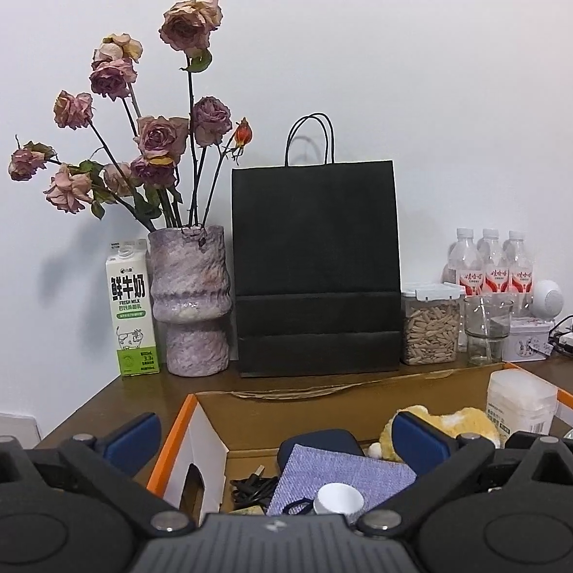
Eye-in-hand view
Question: Checking: how far is the milk carton at pixel column 127, row 268 from the orange-edged cardboard box at pixel column 221, row 435?
A. 3.3 inches
B. 31.2 inches
C. 14.7 inches
D. 6.9 inches
Answer: C

Question: How far off is the orange-edged cardboard box at pixel column 221, row 435 from whoever took this picture?
A. 22.4 inches
B. 13.4 inches
C. 8.0 inches
Answer: B

Question: What is the direct line distance between the black paper bag at pixel column 316, row 233 and the yellow plush toy at pixel column 470, row 420?
A. 14.5 inches
B. 3.1 inches
C. 6.7 inches
D. 1.4 inches
Answer: A

Question: Edge to edge, how wide is the black paper bag?
A. 10.0 inches
B. 2.4 inches
C. 4.9 inches
Answer: A

Question: From the camera, how far is the milk carton at pixel column 127, row 268?
A. 22.8 inches
B. 46.0 inches
Answer: A

